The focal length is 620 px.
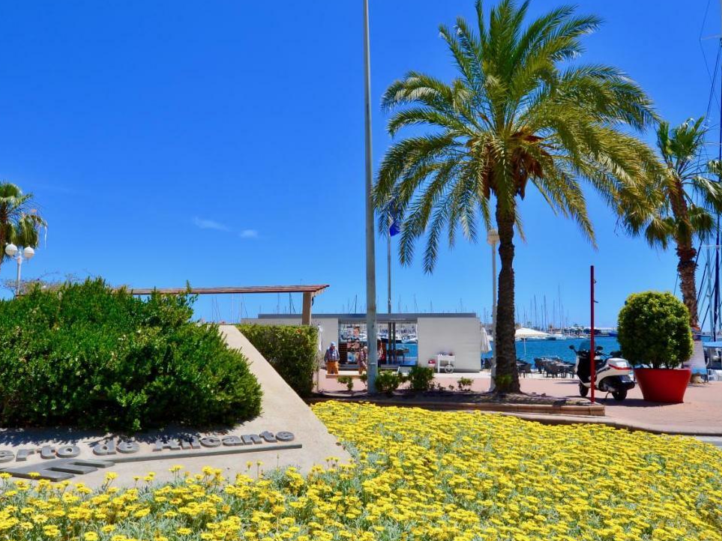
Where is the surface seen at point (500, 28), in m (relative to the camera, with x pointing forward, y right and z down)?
(14.83, 3.25, -5.68)

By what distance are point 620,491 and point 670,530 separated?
1.11 m

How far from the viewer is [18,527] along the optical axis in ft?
12.5

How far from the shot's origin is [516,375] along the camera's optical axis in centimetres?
1513

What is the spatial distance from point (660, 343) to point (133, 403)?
1472 centimetres

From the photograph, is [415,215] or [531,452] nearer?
[531,452]

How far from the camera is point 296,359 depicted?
13.4 meters

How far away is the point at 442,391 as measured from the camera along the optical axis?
1514 cm

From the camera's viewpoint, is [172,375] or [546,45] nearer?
[172,375]

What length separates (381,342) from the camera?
31110mm

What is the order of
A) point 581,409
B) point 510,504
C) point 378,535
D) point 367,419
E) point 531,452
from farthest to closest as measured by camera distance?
point 581,409
point 367,419
point 531,452
point 510,504
point 378,535

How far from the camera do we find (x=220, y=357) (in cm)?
685

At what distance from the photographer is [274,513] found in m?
4.43

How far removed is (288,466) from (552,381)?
2055 centimetres

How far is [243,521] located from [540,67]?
12.4 m

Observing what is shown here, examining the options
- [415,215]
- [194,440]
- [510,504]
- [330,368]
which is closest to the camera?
[510,504]

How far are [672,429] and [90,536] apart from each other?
10.6 meters

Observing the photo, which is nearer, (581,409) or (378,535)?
(378,535)

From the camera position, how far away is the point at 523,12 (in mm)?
15058

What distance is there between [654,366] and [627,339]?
3.21ft

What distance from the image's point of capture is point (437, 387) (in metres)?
16.3

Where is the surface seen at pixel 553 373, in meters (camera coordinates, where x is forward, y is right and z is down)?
(27.85, 8.42, 4.53)

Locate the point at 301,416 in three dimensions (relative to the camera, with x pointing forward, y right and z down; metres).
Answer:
(7.28, -0.70, 1.71)
